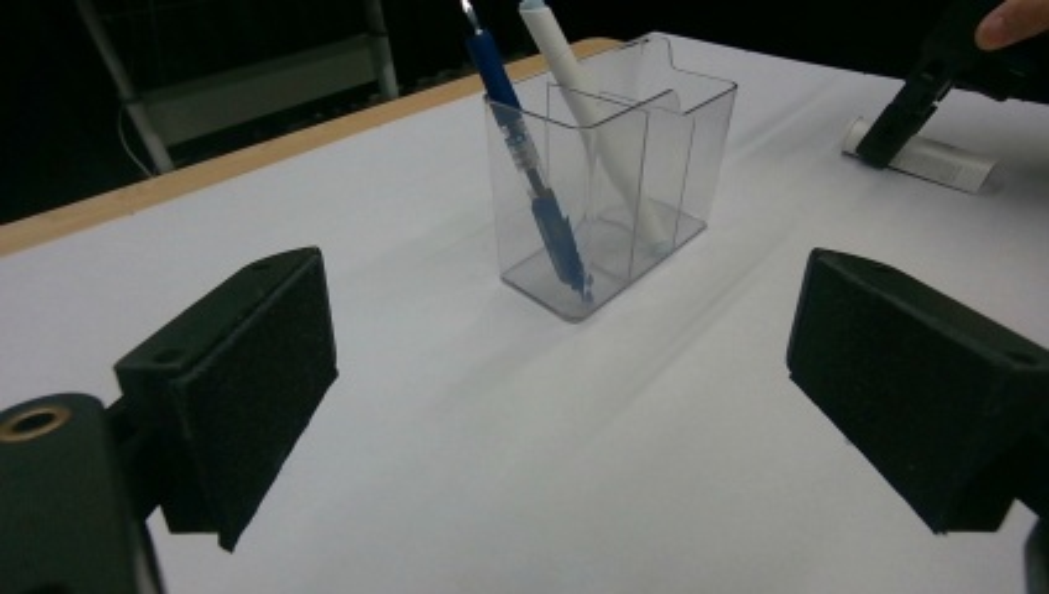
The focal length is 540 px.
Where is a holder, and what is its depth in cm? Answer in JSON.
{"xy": [632, 162], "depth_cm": 23.6}
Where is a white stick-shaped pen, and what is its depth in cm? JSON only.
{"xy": [570, 73], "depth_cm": 25.5}
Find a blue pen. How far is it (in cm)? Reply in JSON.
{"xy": [555, 228], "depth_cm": 24.6}
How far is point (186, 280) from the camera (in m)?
0.313
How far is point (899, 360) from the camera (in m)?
0.075
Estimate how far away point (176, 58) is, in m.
1.693
